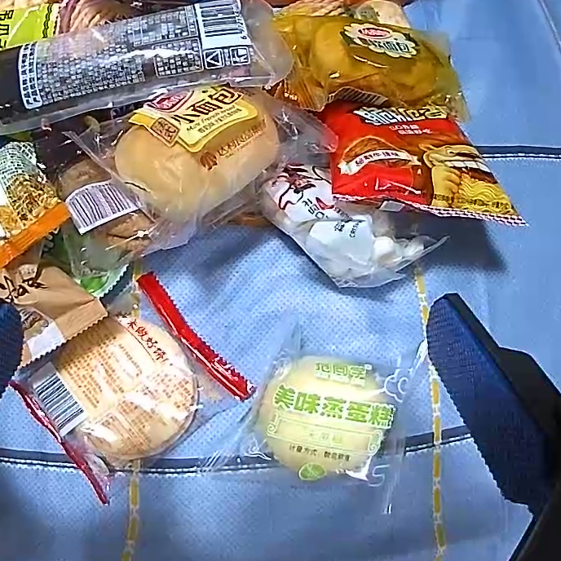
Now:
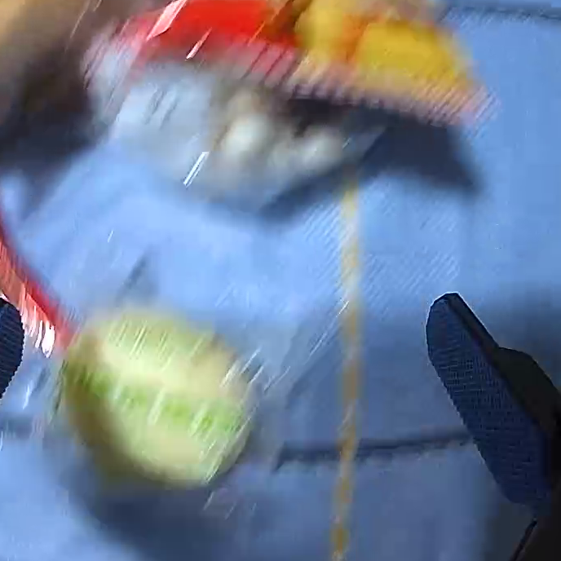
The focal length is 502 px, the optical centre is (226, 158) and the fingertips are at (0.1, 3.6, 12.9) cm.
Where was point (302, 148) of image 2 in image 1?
[407, 251]
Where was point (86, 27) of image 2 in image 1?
[273, 170]
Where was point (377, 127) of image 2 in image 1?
[445, 236]
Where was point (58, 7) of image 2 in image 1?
[264, 157]
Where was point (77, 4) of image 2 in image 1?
[274, 155]
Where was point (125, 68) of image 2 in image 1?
[311, 201]
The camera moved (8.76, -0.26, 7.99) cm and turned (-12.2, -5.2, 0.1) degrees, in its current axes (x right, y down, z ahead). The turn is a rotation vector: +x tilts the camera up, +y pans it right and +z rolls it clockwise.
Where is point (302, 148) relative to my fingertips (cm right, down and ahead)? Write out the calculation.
In image 1: (407, 251)
Lens distortion: too large to triangulate
Estimated depth ≈ 14.2 cm
Right of the camera = (x - centre x) * depth / focal length = (302 - 226) * 14.2 / 502 = 2.1 cm
Down from the camera = (y - centre y) * depth / focal length = (148 - 158) * 14.2 / 502 = -0.3 cm
From the fingertips = (right, down, depth) - fingertips = (2.1, -0.3, 14.2) - (0.1, 3.6, 12.9) = (2.0, -3.9, 1.3) cm
Between the fingers? no
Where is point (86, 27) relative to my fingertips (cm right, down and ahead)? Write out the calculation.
In image 1: (273, 170)
Lens distortion: small
Without the rotation = (273, 170) rotated by (12.2, 5.2, -0.1) degrees = (321, 61)
Disparity in x = 321 - 86 = 235 px
Pixels from centre = 321 - 226 = 95 px
Depth = (focal length * move right - pixels from centre * move ahead) / disparity = (502 * 8.76 - 95 * 7.99) / 235 = (4397.52 - 759.05) / 235 = 3638.47 / 235 = 15.5 cm
Right of the camera ≈ -4.6 cm
Down from the camera ≈ -4.3 cm
From the fingertips = (right, down, depth) - fingertips = (-4.6, -4.3, 15.5) - (0.1, 3.6, 12.9) = (-4.7, -7.9, 2.6) cm
Between the fingers? no
